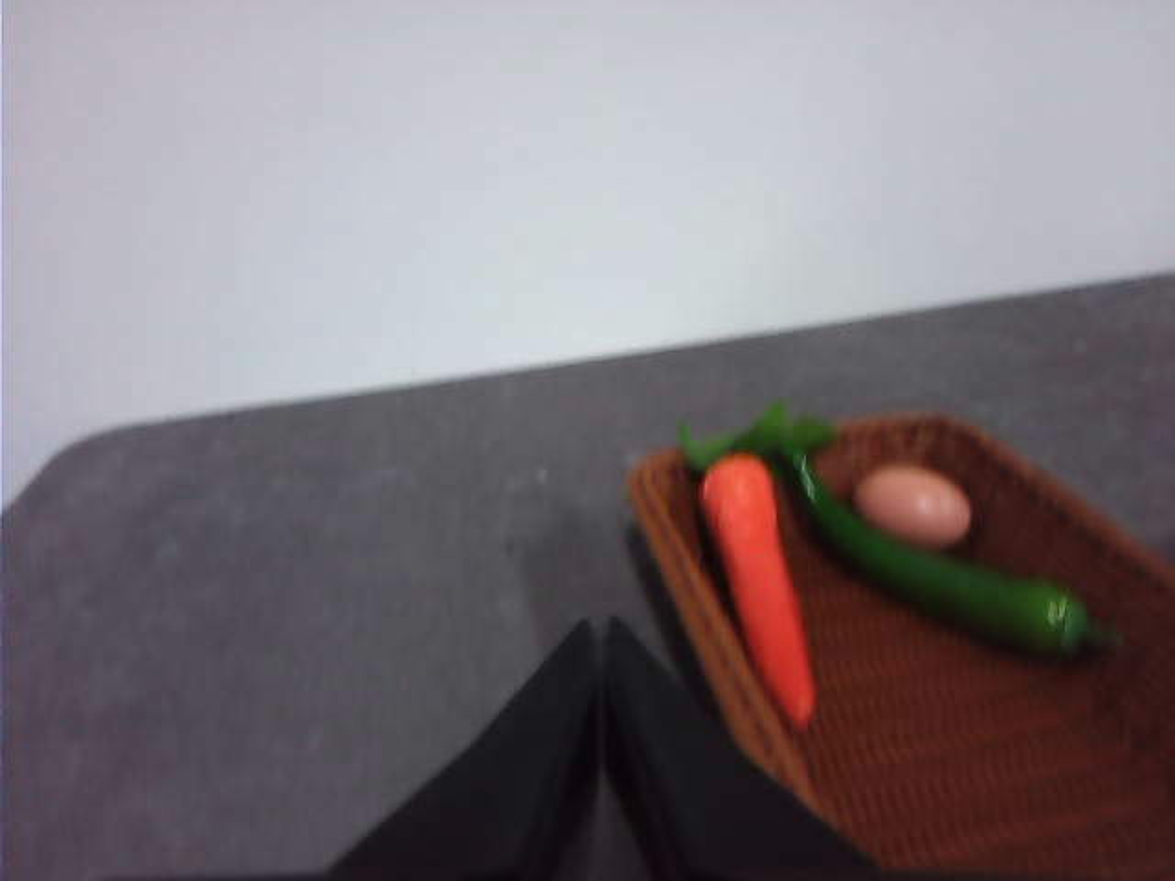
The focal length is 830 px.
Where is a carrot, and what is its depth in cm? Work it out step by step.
Location: (757, 579)
Edges: (735, 601), (793, 583)
Apparent span = √((793 - 735)² + (601 - 583)²) = 61 px
Real span ≈ 2.8 cm
Depth = focal length · real span / apparent span = 830 · 2.8 / 61 = 38.1 cm
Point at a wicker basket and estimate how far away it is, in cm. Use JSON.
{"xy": [955, 736], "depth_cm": 34.2}
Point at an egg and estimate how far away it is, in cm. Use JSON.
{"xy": [913, 505], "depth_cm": 42.8}
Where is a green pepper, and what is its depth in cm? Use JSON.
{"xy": [918, 571], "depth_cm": 39.9}
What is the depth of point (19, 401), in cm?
68.9
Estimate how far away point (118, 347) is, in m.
0.685
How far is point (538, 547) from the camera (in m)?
0.508
